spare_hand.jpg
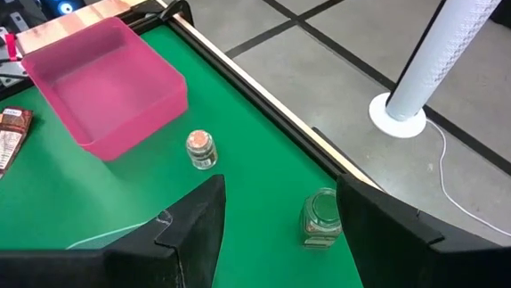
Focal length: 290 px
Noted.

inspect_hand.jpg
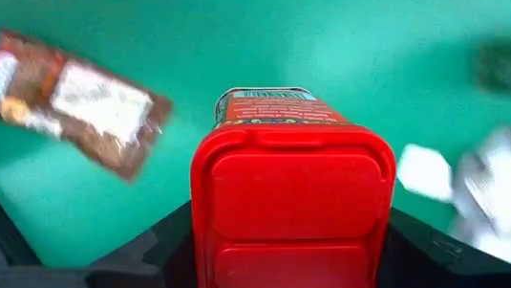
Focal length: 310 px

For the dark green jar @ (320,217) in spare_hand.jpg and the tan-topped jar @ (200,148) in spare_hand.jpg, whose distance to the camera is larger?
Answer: the tan-topped jar
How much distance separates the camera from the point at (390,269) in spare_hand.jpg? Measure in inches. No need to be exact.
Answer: roughly 3 inches
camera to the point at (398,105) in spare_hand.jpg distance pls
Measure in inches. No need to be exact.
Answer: roughly 56 inches
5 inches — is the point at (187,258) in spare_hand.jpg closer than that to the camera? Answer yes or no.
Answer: yes
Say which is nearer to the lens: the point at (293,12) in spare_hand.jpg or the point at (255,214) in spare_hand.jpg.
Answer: the point at (255,214) in spare_hand.jpg
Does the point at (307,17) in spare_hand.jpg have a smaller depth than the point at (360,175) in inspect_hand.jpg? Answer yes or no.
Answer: no
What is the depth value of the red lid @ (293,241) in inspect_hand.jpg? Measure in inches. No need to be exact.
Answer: roughly 3 inches
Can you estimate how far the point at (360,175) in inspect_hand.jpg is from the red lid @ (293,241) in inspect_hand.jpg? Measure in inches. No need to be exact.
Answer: roughly 1 inch
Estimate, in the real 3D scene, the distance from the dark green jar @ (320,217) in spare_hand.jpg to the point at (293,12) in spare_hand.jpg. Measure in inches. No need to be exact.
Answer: roughly 82 inches
